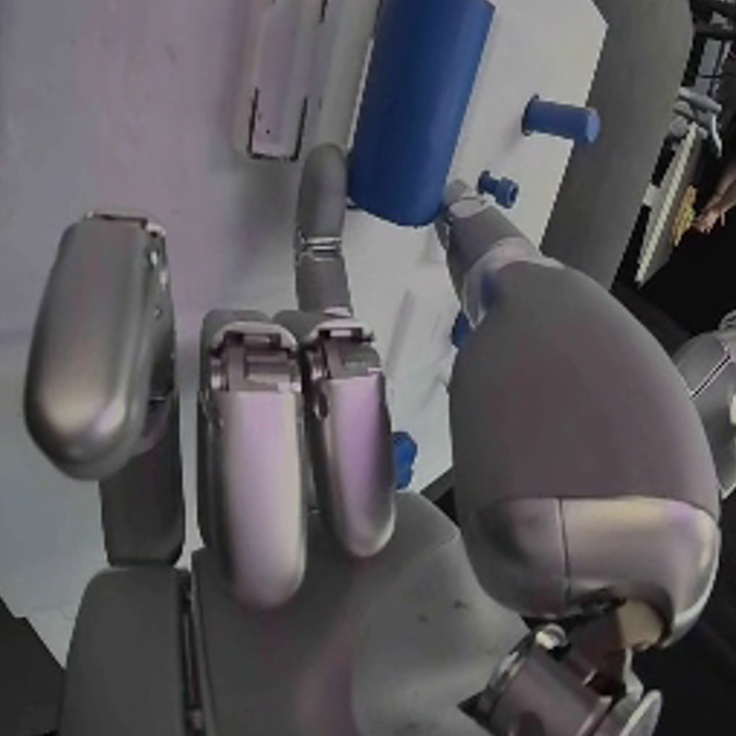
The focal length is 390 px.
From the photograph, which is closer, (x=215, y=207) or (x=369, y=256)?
(x=215, y=207)

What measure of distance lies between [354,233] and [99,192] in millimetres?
104

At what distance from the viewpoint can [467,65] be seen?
0.326 feet

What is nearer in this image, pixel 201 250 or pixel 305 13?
pixel 305 13

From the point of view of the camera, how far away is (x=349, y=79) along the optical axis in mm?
121

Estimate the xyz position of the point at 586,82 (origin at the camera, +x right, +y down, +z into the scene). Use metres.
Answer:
(0.169, -0.169, 0.232)

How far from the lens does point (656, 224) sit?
3.722 feet

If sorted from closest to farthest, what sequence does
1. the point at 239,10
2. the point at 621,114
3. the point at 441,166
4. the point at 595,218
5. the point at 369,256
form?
1. the point at 239,10
2. the point at 441,166
3. the point at 369,256
4. the point at 621,114
5. the point at 595,218

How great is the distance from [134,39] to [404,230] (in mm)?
137

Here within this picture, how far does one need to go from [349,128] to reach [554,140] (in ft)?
0.604

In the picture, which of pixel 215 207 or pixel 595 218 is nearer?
pixel 215 207

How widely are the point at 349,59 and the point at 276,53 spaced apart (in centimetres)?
3.3

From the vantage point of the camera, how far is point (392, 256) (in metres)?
0.189

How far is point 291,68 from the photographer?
9.9cm

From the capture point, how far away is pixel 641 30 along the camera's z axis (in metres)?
0.271

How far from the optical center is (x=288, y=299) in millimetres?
159

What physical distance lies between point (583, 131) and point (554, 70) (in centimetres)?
7.0

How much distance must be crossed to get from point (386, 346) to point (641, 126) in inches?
17.66

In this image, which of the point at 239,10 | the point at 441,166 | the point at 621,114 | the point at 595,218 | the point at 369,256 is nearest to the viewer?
the point at 239,10

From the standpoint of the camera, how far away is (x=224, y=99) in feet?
0.337

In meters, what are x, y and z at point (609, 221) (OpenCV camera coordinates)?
(0.327, -0.147, 0.442)

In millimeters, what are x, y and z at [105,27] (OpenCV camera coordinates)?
(-71, -67, 71)

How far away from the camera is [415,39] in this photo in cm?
9.5
